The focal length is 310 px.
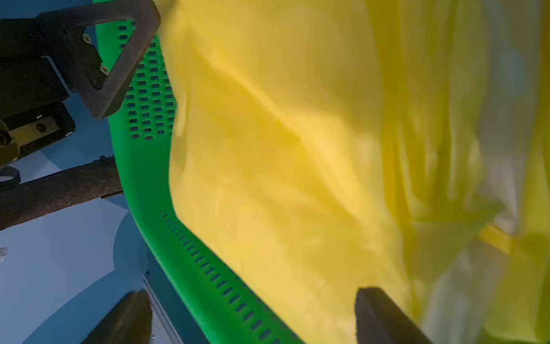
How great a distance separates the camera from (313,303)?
0.146 metres

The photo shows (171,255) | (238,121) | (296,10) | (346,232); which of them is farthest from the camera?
(171,255)

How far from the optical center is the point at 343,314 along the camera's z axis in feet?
0.448

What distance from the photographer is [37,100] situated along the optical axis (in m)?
0.158

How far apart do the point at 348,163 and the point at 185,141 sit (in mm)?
113

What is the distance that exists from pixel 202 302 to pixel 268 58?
0.143 meters

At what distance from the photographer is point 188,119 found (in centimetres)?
18.1

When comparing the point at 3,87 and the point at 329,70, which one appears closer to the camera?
the point at 329,70

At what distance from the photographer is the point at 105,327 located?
0.250ft

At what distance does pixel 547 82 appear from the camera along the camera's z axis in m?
0.112

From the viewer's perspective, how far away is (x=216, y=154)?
0.559ft

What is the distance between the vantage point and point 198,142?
17.9cm

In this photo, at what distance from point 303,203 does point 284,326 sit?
7.1 centimetres

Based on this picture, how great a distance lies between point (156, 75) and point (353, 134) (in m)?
0.226

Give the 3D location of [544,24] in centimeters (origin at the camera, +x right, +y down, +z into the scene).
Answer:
(8.6, -4.5, 10.7)

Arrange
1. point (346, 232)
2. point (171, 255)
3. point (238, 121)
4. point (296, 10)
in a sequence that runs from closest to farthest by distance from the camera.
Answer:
point (296, 10), point (346, 232), point (238, 121), point (171, 255)

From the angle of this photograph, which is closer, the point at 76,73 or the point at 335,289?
the point at 335,289

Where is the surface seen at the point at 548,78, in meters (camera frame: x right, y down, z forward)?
(0.090, -0.029, 0.112)

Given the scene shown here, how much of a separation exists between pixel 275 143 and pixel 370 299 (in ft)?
0.230

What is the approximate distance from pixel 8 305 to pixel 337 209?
71.0cm

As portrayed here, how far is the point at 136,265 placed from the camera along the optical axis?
71.7 cm

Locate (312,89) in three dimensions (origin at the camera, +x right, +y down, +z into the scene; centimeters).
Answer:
(1.3, -2.8, 11.4)

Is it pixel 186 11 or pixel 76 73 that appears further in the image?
pixel 76 73
